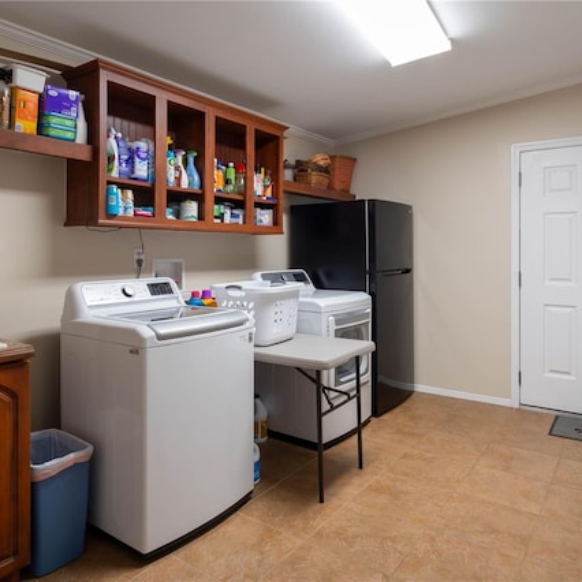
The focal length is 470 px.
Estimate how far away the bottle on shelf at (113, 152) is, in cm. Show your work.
Edges: (112, 127), (113, 177)
Physical size: about 23.9 cm
Size in pixels = sqrt((113 - 112)^2 + (177 - 127)^2) = 50 px
Distance from the camera = focal length * physical size / size in pixels = 470 * 23.9 / 50 = 224.7 cm
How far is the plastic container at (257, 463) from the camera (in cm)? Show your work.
Edges: (256, 442), (255, 485)
Physical size: about 22.4 cm
Size in pixels = sqrt((256 - 255)^2 + (485 - 442)^2) = 43 px
Distance from the camera = focal length * physical size / size in pixels = 470 * 22.4 / 43 = 244.8 cm
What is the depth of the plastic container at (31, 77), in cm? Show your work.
Edges: (11, 74), (46, 84)
Physical size: about 14.9 cm
Size in pixels = sqrt((46 - 11)^2 + (84 - 74)^2) = 36 px
Distance from the camera = focal length * physical size / size in pixels = 470 * 14.9 / 36 = 194.5 cm
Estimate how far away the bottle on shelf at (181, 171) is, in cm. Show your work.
Edges: (178, 149), (182, 188)
Physical size: about 21.6 cm
Size in pixels = sqrt((182 - 178)^2 + (188 - 149)^2) = 39 px
Distance from the camera = focal length * physical size / size in pixels = 470 * 21.6 / 39 = 260.3 cm
